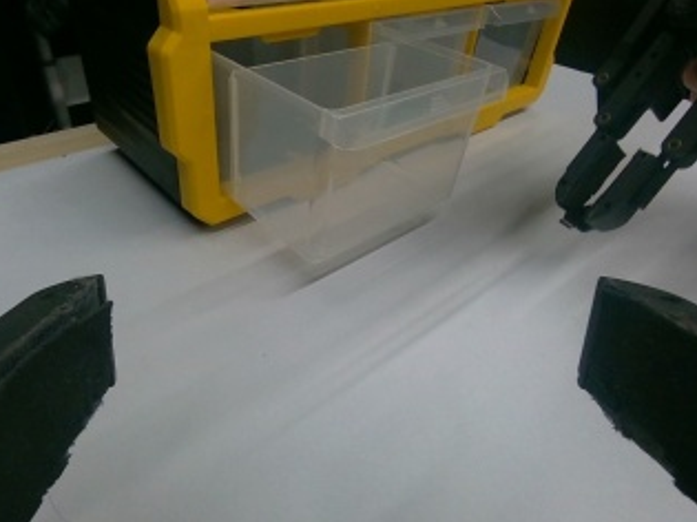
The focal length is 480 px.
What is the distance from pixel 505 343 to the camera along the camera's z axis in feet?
0.805

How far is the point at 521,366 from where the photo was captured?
235mm

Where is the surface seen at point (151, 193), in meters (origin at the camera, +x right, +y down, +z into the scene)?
(-0.136, -0.046, 0.319)

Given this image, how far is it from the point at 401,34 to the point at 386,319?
180mm

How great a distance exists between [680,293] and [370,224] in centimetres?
18.5

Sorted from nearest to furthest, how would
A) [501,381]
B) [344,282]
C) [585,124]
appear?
1. [501,381]
2. [344,282]
3. [585,124]

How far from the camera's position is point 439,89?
217 millimetres

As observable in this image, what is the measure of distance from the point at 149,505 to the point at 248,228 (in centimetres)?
17.3

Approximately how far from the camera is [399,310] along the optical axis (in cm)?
25.5

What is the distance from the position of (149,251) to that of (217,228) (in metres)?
0.044

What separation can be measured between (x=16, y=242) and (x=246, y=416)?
185 mm

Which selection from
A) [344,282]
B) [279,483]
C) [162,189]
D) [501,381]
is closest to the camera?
[279,483]

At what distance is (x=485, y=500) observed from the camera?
7.13 inches

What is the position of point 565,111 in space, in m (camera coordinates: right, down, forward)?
(0.221, -0.153, 0.514)

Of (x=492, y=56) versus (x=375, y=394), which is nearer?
(x=375, y=394)

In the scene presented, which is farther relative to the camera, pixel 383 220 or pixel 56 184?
pixel 56 184

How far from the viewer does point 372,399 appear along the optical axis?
0.211m

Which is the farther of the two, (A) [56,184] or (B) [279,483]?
(A) [56,184]

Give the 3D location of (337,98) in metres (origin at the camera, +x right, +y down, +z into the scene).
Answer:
(-0.007, -0.095, 0.281)

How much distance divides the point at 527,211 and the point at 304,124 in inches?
8.30

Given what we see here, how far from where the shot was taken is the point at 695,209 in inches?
14.80

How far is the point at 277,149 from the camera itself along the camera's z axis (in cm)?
22.6

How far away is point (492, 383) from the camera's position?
22.5cm
